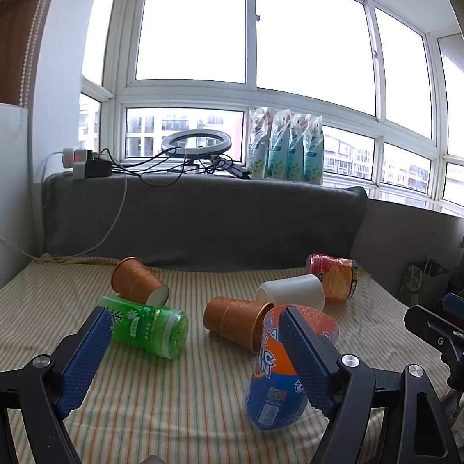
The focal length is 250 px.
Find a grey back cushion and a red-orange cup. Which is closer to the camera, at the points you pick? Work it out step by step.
Grey back cushion: pixel (204, 222), depth: about 55.7 cm
Red-orange cup: pixel (236, 320), depth: about 30.2 cm
Compare the depths: 30.2 < 55.7
Closer to the camera: red-orange cup
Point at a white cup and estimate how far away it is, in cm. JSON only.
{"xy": [304, 290], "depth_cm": 34.6}
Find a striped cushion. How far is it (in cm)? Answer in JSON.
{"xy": [179, 410], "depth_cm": 21.9}
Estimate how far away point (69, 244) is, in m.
0.558
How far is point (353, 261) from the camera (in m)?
0.401
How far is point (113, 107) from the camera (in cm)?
110.3
